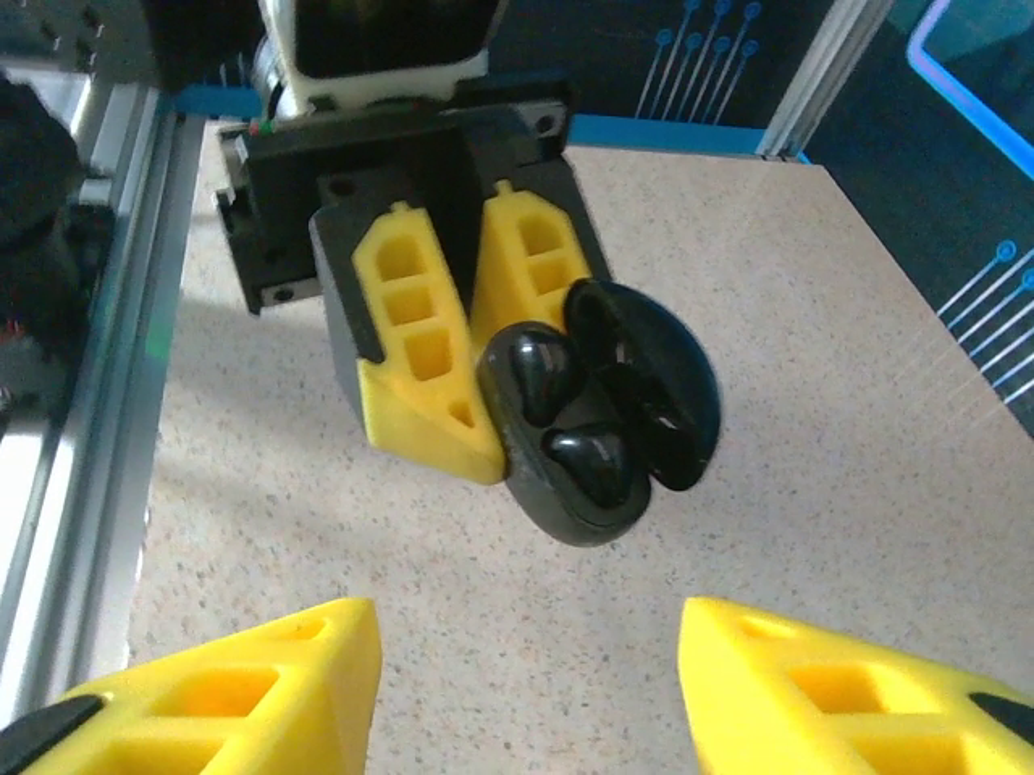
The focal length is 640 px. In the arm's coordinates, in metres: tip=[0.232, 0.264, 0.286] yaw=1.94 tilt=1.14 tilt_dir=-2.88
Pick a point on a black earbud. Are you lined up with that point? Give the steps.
Black earbud: pixel (546, 370)
Going straight down, the gripper lands: below the picture
Gap right in the picture ≈ 0.004 m
Gap up in the picture ≈ 0.052 m
Picture right, in the arm's axes = (cos(yaw), sin(yaw)) = (cos(1.94), sin(1.94)) = (-0.361, 0.933)
Picture up, in the arm's axes = (-sin(yaw), cos(yaw)) = (-0.933, -0.361)
Move = gap right × picture right + gap up × picture up = 0.004 × (-0.361, 0.933) + 0.052 × (-0.933, -0.361) = (-0.050, -0.015) m
Target = tip + move = (0.232, 0.264) + (-0.050, -0.015) = (0.182, 0.249) m
Length of the move = √((-0.050)² + (-0.015)²) = 0.052 m
Lined up (within 0.02 m)? 0.052 ≥ 0.02, so no
